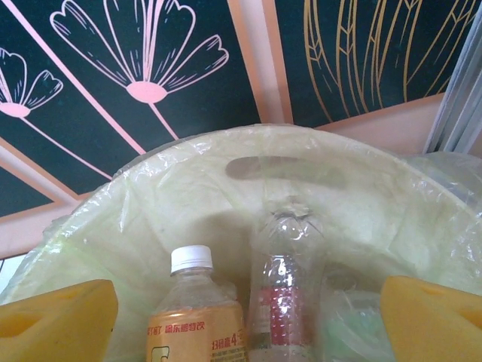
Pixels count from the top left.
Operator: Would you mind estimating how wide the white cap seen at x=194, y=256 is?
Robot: 0.6 in.
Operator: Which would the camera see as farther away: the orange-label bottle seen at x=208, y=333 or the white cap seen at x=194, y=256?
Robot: The white cap.
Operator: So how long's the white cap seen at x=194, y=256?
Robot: 1.2 in.
